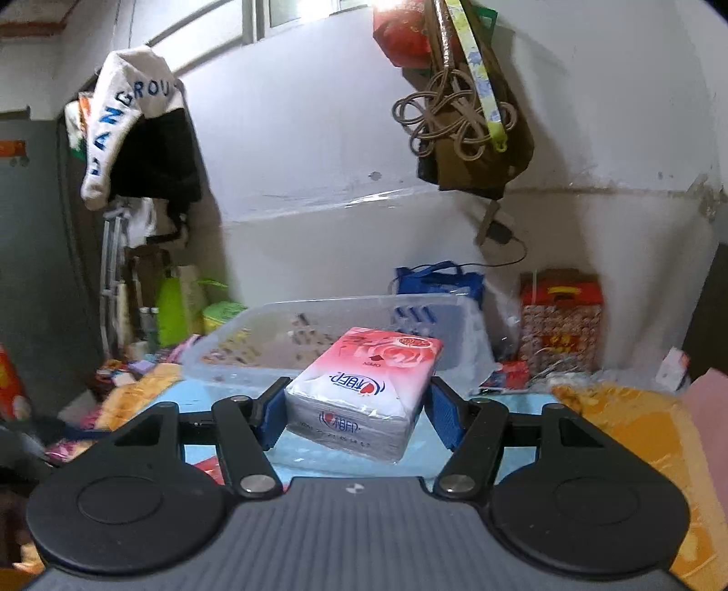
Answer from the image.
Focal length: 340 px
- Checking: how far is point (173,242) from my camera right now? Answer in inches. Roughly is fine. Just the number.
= 48
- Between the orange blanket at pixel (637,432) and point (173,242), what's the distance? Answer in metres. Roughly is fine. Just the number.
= 1.60
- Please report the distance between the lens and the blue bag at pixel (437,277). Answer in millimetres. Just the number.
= 962
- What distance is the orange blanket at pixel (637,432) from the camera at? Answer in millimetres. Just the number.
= 464
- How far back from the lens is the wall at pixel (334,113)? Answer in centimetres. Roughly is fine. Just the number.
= 95
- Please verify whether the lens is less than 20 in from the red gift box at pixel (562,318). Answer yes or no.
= No
